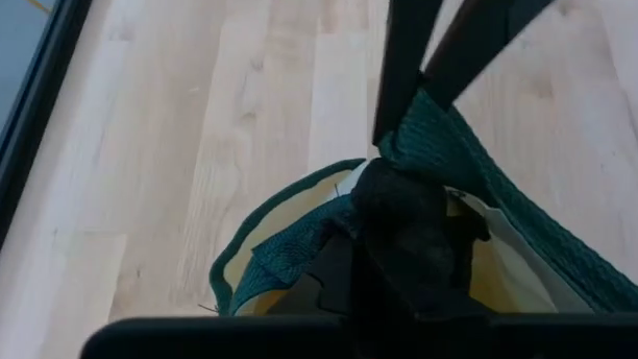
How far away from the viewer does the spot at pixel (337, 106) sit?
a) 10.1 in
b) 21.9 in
a)
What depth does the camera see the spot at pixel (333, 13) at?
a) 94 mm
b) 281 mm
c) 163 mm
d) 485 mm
b)
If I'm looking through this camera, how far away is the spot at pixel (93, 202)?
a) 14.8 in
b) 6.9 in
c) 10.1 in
c)
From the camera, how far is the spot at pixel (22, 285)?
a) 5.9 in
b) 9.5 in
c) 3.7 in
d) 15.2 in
b)
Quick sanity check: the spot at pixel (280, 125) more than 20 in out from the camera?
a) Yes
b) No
b)
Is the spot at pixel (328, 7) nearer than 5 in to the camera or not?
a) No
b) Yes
a)
